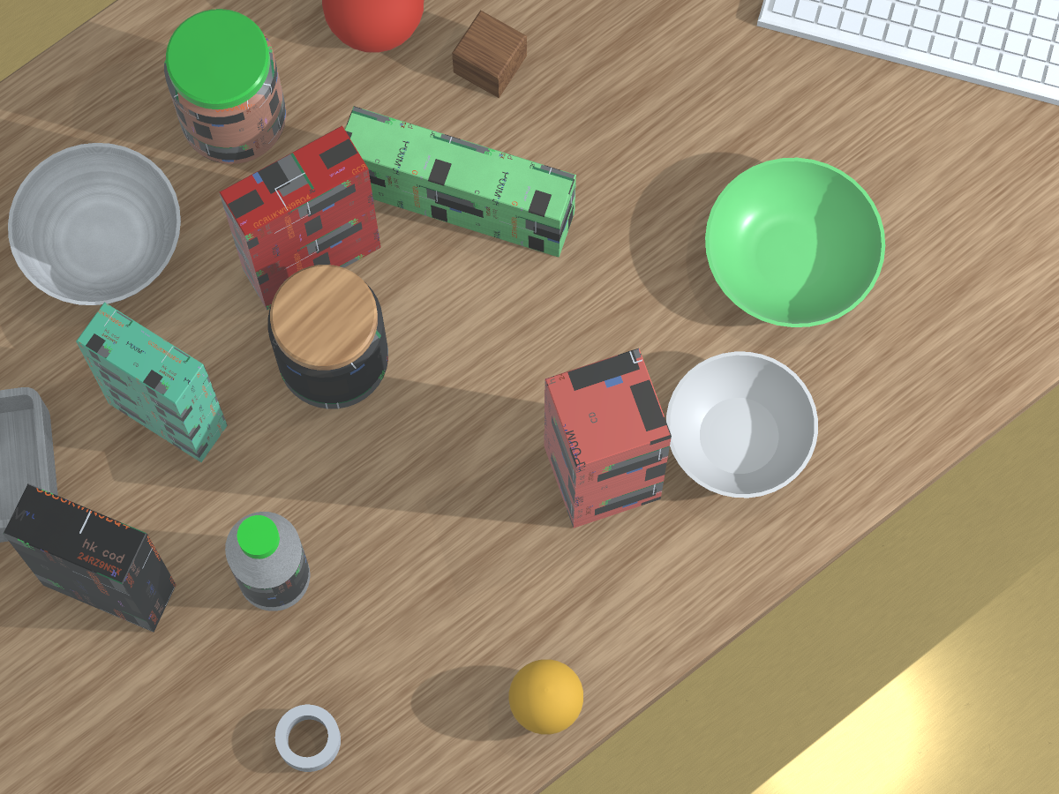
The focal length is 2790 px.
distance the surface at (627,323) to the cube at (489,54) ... 0.24 meters.
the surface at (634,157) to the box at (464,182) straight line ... 0.17 meters.
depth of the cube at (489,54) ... 2.24 meters.
